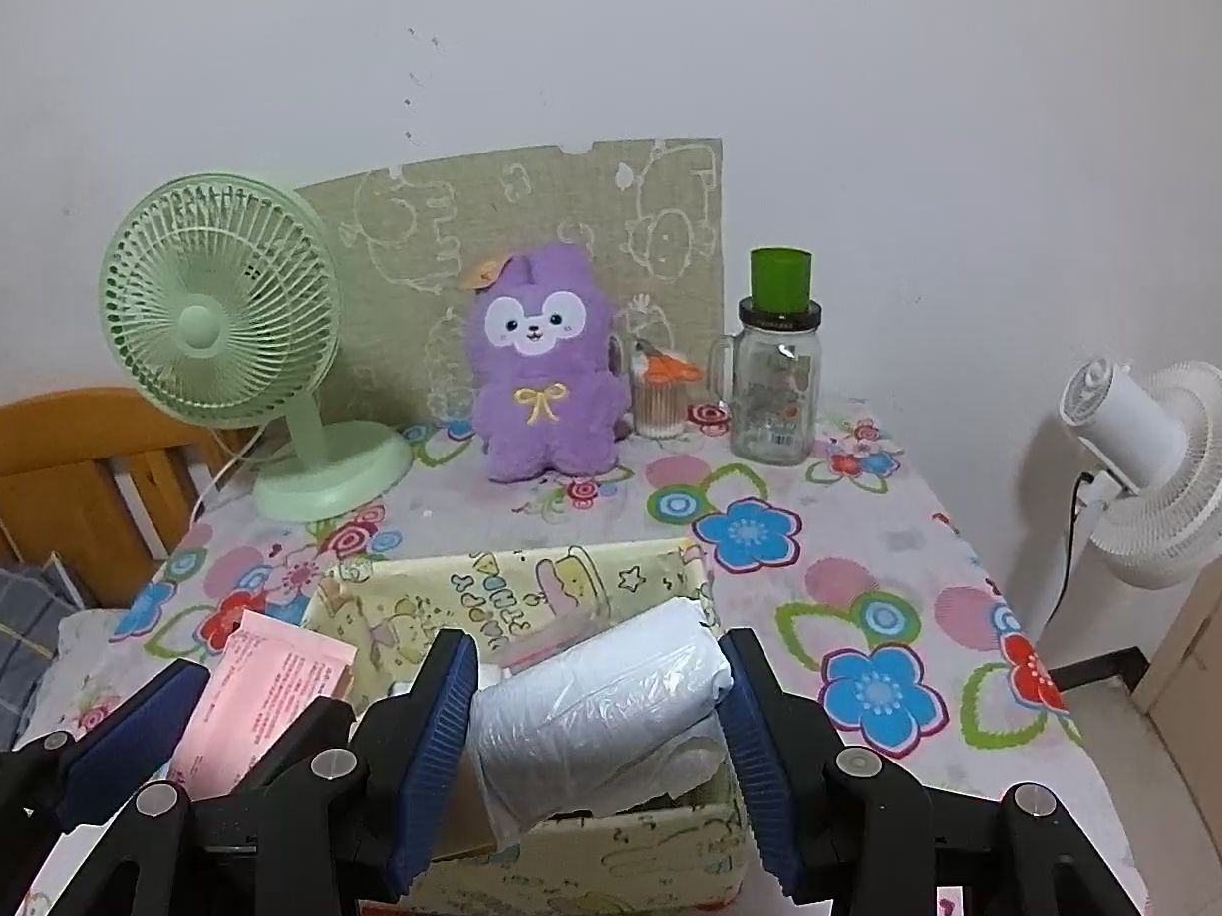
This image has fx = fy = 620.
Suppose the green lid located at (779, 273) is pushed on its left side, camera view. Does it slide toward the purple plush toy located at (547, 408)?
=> No.
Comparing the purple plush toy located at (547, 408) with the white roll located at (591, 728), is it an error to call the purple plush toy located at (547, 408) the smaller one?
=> Yes.
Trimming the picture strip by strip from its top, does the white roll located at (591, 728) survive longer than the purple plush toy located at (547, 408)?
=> Yes.
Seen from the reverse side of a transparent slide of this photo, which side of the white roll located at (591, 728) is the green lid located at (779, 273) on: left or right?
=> Left.
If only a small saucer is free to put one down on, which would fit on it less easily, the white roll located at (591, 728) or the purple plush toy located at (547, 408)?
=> The purple plush toy.
